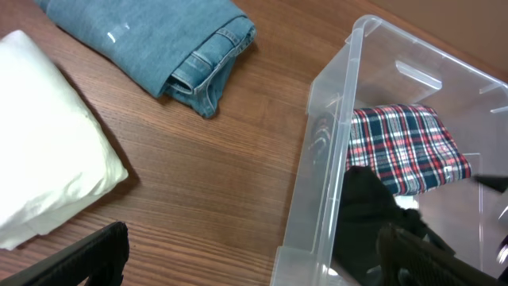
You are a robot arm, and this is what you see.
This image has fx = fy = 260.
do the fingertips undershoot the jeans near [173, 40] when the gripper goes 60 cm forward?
No.
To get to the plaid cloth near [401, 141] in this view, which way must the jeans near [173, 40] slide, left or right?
Right.
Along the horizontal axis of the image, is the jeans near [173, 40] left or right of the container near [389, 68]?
Left.
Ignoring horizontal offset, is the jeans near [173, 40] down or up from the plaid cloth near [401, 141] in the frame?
Up.
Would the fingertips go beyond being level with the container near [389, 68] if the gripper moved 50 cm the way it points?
Yes.
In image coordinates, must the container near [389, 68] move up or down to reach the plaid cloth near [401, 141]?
Down.
